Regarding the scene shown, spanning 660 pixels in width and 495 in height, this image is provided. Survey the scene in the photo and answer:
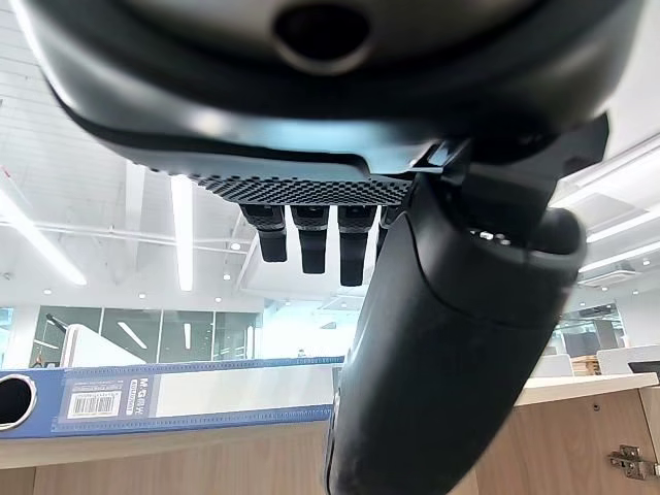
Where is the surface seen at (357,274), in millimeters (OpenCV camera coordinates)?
(8, 9, 177)

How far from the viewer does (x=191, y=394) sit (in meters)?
0.20

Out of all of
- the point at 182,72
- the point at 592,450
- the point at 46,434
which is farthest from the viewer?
the point at 592,450

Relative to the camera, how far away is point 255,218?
0.13 meters

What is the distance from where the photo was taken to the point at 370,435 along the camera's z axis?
0.07 m

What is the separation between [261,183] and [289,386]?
165 millimetres

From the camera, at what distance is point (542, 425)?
0.53m

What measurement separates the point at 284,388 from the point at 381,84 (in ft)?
0.65

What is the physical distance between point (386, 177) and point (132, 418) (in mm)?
210

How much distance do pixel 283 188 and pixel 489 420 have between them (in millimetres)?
74

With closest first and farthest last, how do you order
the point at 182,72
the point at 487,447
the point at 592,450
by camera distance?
the point at 182,72 → the point at 487,447 → the point at 592,450

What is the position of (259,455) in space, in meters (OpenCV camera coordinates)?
(-0.131, 0.309, 0.491)

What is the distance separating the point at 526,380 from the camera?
0.210 feet

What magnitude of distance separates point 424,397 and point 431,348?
0.48 inches

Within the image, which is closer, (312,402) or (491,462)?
(312,402)

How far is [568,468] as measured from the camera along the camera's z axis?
496mm

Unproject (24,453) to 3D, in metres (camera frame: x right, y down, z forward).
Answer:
(-0.185, 0.113, 0.176)

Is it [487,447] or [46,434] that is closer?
[487,447]

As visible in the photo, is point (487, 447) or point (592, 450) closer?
point (487, 447)

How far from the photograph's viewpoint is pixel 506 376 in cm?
6.2

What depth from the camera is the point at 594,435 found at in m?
0.47

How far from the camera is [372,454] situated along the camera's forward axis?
0.07 meters

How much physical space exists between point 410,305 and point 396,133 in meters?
0.03
